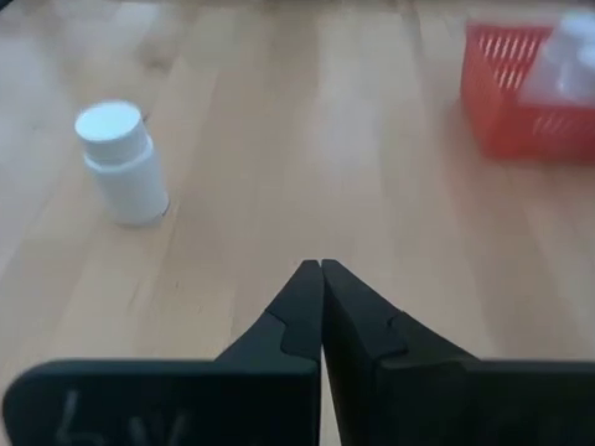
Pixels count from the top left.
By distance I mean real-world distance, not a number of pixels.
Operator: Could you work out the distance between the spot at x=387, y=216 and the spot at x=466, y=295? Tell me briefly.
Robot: roughly 0.070 meters
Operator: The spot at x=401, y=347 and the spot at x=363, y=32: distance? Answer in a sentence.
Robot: I'd say 0.449 meters.
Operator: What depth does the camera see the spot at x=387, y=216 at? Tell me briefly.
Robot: 0.274 meters.
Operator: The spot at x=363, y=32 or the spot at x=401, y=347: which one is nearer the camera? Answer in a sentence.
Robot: The spot at x=401, y=347 is the nearer one.
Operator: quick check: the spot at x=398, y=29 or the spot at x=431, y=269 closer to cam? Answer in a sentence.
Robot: The closer one is the spot at x=431, y=269.
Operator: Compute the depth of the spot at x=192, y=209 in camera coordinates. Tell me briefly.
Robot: Somewhere near 0.271 meters.
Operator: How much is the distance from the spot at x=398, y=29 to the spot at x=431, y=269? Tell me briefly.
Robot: Around 0.321 meters, point to point.
